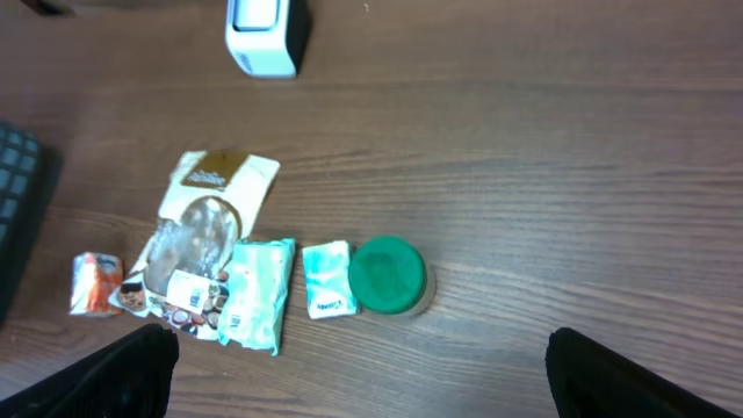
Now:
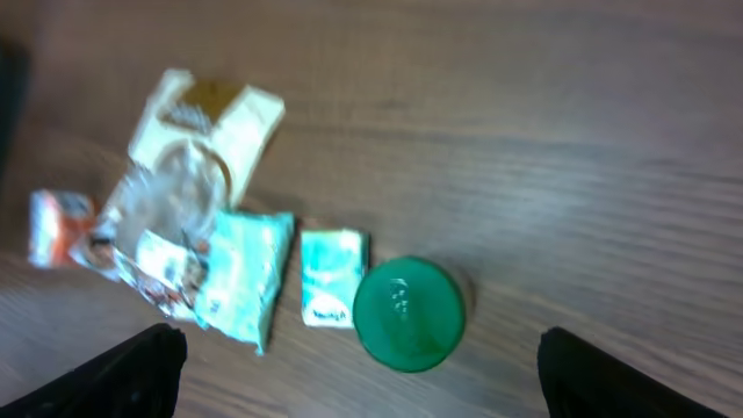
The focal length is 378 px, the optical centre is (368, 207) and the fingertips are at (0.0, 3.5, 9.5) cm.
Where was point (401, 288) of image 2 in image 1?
[378, 255]
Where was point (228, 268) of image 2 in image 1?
[244, 289]
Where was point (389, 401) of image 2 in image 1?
[384, 371]
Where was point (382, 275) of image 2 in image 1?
[365, 249]
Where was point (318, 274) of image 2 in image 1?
[318, 276]
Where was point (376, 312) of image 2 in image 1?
[364, 275]
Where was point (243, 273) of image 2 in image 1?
[257, 289]
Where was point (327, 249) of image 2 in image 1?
[323, 256]
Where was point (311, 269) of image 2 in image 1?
[312, 273]
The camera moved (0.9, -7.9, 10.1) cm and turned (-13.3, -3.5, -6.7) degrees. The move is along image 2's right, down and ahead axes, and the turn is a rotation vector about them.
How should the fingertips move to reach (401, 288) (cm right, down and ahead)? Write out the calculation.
In image 1: (378, 255)
Lens distortion: small
Without the rotation = (378, 255) rotated by (13.3, 3.5, 6.7) degrees = (401, 169)
Parallax in y = 169 - 288 = -119 px
Pixels from centre = 169 - 207 = -38 px
Depth = (focal length * move down - pixels from centre * move ahead) / parallax = (378 * (-7.9) - (-38) * 10.1) / (-119) = (-2986.2 - (-383.8)) / (-119) = -2602.4 / (-119) = 21.9 cm
Right of the camera = (x - centre x) * depth / focal length = (401 - 368) * 21.9 / 378 = 1.9 cm
Down from the camera = (y - centre y) * depth / focal length = (288 - 207) * 21.9 / 378 = 4.7 cm
From the fingertips = (right, down, depth) - fingertips = (1.9, 4.7, 21.9) - (0.0, 3.5, 9.5) = (1.9, 1.2, 12.4) cm
Would closing now pinch that exact spot? no
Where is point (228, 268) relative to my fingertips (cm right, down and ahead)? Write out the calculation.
In image 1: (244, 289)
Lens distortion: small
Without the rotation = (244, 289) rotated by (13.3, 3.5, 6.7) degrees = (268, 186)
Parallax in y = 186 - 268 = -82 px
Pixels from centre = 186 - 207 = -21 px
Depth = (focal length * move down - pixels from centre * move ahead) / parallax = (378 * (-7.9) - (-21) * 10.1) / (-82) = (-2986.2 - (-212.1)) / (-82) = -2774.1 / (-82) = 33.8 cm
Right of the camera = (x - centre x) * depth / focal length = (228 - 368) * 33.8 / 378 = -12.5 cm
Down from the camera = (y - centre y) * depth / focal length = (268 - 207) * 33.8 / 378 = 5.5 cm
From the fingertips = (right, down, depth) - fingertips = (-12.5, 5.5, 33.8) - (0.0, 3.5, 9.5) = (-12.5, 2.0, 24.3) cm
Would closing now pinch that exact spot? no
